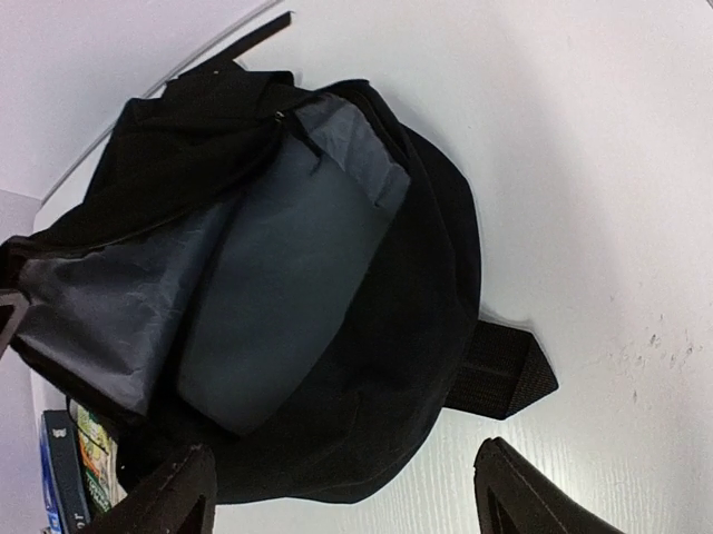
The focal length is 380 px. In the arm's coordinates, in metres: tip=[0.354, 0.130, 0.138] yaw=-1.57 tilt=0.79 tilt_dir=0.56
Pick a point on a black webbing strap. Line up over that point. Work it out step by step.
Black webbing strap: at (501, 373)
Where the gripper would land: (461, 389)
Gap right in the picture ~ 0.024 m
Gap up in the picture ~ 0.010 m
Picture right, in the arm's axes = (cos(yaw), sin(yaw)) = (cos(-1.57), sin(-1.57)) = (0.001, -1.000)
Picture up, in the arm's axes = (-sin(yaw), cos(yaw)) = (1.000, 0.001)
Move = gap right * picture right + gap up * picture up = 0.024 * (0.001, -1.000) + 0.010 * (1.000, 0.001) = (0.010, -0.024) m
New position = tip + move = (0.354, 0.130) + (0.010, -0.024) = (0.364, 0.106) m
Distance to move = sqrt(0.010**2 + (-0.024)**2) = 0.026 m
Already lined up (within 0.02 m)? 0.026 >= 0.02, so no
